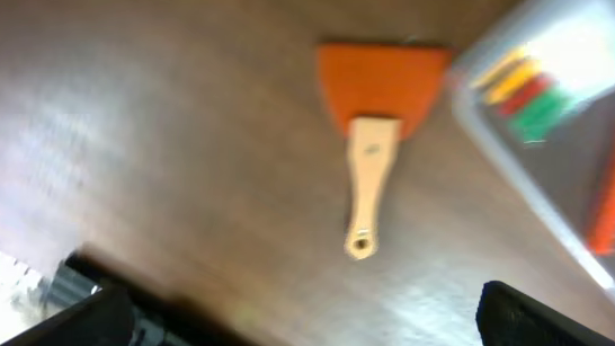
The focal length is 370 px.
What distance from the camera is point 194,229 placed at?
1.178 ft

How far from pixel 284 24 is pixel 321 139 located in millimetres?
95

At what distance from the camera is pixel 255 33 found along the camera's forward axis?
0.286m

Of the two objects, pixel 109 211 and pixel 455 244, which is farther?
pixel 109 211

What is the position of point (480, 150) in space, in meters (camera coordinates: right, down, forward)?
(0.139, -0.018, 0.293)

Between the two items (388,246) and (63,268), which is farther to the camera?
(63,268)

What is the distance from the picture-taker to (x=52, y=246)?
39.4 cm

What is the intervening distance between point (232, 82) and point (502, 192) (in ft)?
0.793

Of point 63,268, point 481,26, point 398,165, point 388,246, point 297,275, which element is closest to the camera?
point 481,26

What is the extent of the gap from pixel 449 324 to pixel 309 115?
0.246 meters

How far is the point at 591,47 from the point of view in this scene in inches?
8.89

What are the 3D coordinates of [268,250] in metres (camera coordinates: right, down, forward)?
(-0.038, 0.075, 0.356)

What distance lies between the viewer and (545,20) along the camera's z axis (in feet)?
0.774

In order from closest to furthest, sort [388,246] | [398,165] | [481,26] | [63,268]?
1. [481,26]
2. [398,165]
3. [388,246]
4. [63,268]

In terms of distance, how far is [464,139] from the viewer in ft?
0.955

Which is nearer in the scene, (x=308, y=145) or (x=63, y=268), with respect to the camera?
(x=308, y=145)

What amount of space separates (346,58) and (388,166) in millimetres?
90

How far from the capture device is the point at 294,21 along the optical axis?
0.915ft

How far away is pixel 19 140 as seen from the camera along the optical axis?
0.352 m

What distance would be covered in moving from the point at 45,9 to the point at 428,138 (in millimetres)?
335

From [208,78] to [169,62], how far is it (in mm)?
36

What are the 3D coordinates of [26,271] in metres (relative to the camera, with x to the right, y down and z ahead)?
(-0.320, 0.112, 0.413)

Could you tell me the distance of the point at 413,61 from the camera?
0.893 feet
